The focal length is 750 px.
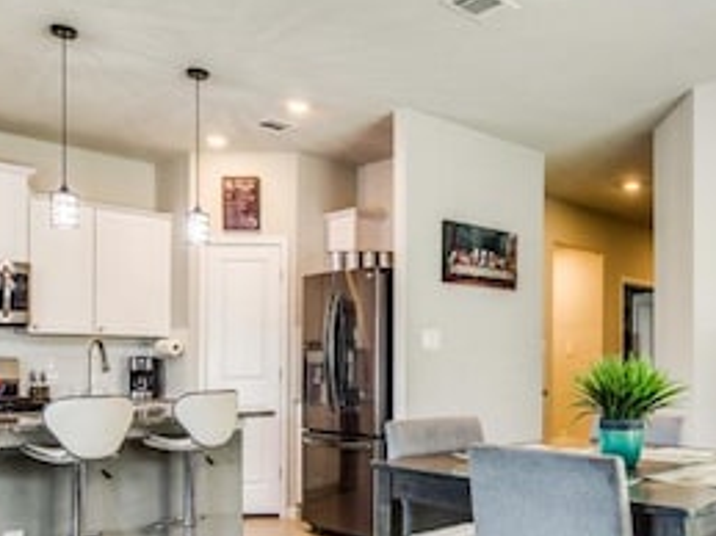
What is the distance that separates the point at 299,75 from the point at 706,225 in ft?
7.95

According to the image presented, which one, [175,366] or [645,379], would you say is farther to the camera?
[175,366]

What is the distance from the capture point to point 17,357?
5.70 meters

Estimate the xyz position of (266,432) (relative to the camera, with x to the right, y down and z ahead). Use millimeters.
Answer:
(-652, 1299, 5933)

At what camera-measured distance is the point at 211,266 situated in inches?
241

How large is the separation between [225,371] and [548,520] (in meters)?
4.78

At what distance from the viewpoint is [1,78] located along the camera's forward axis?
4.86 m

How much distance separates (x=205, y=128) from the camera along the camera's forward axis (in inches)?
223

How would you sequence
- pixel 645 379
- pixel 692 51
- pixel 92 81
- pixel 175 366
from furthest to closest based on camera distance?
1. pixel 175 366
2. pixel 92 81
3. pixel 692 51
4. pixel 645 379

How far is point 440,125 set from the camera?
5.15m

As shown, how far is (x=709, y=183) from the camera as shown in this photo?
4.04 m

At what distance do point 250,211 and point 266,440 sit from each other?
1.77 meters

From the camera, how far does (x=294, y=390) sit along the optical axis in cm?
596

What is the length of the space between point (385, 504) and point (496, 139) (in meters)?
3.92

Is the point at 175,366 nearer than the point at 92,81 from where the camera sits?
No

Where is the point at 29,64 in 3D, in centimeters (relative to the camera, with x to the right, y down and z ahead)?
(-168, -103, 463)

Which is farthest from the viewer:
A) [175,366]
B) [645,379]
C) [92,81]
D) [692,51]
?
[175,366]

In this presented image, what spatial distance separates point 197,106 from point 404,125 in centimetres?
130

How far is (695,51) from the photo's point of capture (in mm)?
3733

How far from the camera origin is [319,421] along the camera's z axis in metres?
5.24

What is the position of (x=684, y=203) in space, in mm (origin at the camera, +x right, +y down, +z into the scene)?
(1973, -385, 4329)

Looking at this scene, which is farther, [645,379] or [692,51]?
[692,51]

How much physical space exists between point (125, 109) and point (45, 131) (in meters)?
0.93
